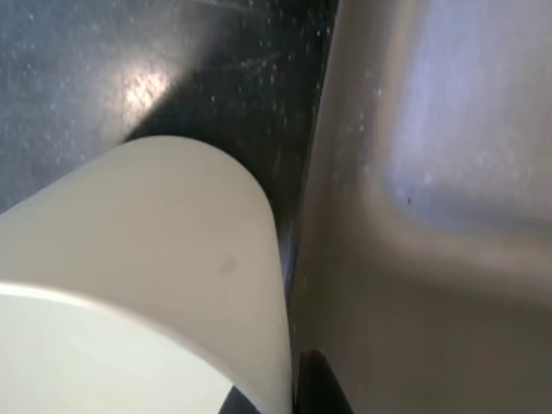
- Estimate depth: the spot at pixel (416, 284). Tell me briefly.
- Seen from the camera, the spot at pixel (416, 284) lies at a depth of 379 millimetres.
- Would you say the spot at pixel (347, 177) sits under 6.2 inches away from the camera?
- no
